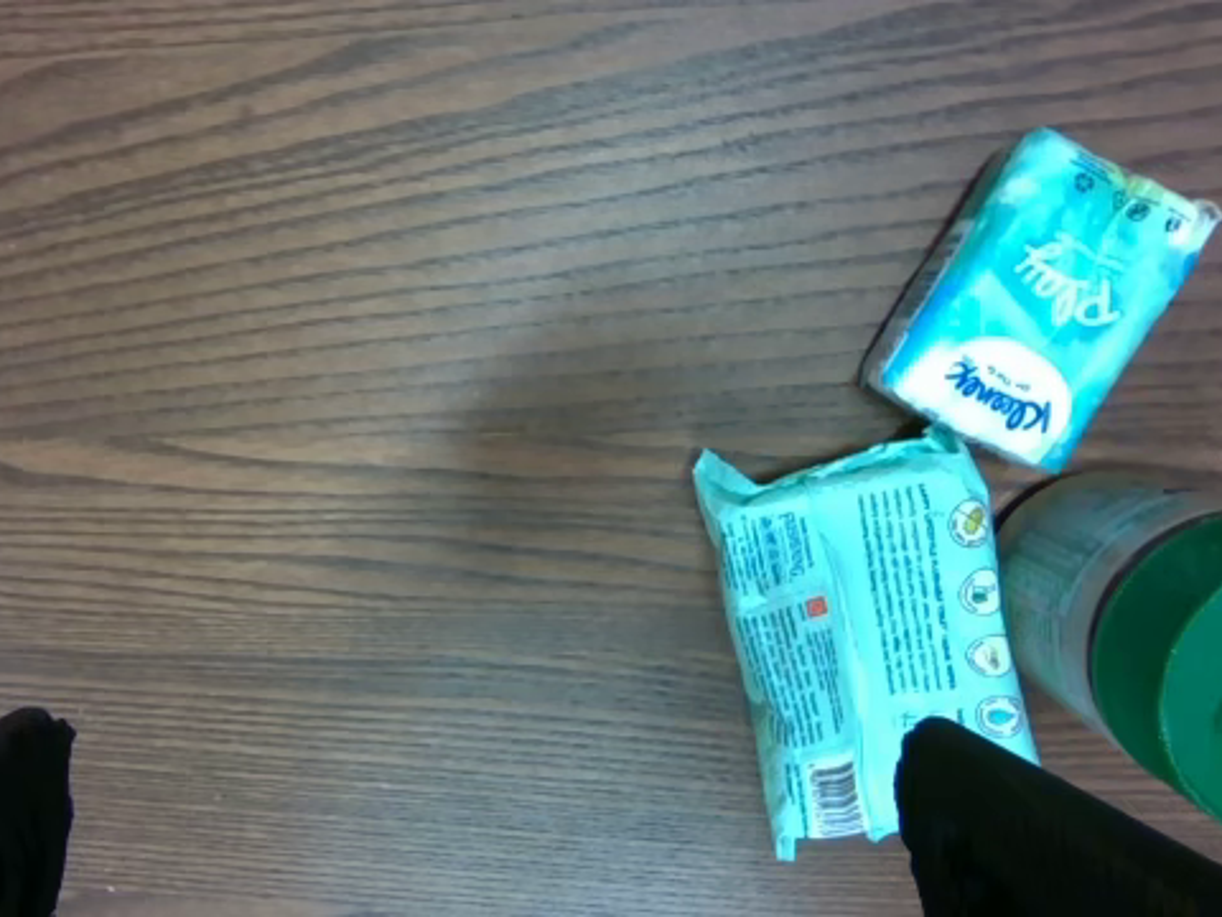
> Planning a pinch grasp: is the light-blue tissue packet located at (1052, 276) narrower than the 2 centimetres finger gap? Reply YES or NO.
NO.
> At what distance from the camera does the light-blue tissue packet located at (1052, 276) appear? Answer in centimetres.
20.5
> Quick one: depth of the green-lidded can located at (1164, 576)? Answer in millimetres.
170
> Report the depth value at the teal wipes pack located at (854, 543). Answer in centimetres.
21.8
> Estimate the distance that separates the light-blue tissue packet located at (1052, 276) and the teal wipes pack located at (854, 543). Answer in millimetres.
83
